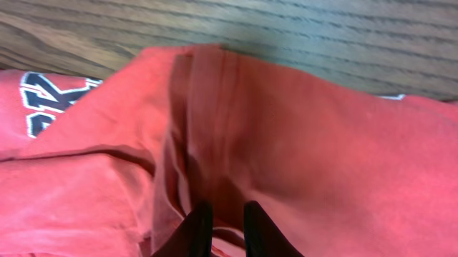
* **horizontal and vertical end effector correction for the cloth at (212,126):** left by 0.01 m, up by 0.02 m
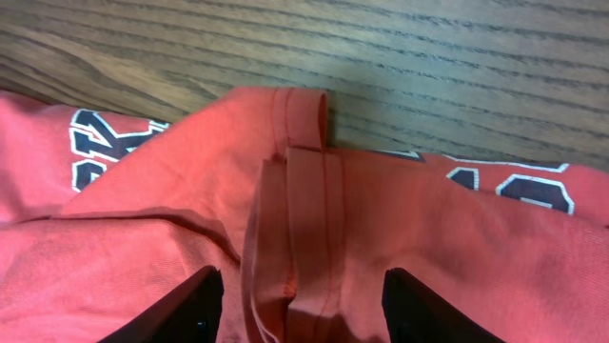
* **horizontal and vertical end effector correction for the cloth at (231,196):** left by 0.03 m, up by 0.01 m
